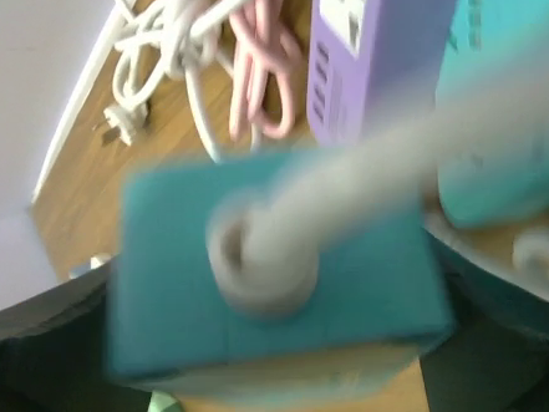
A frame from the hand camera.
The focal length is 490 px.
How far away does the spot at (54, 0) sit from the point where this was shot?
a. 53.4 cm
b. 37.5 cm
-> b. 37.5 cm
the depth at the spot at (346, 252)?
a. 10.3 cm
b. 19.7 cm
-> a. 10.3 cm
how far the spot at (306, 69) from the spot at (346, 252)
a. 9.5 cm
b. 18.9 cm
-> b. 18.9 cm
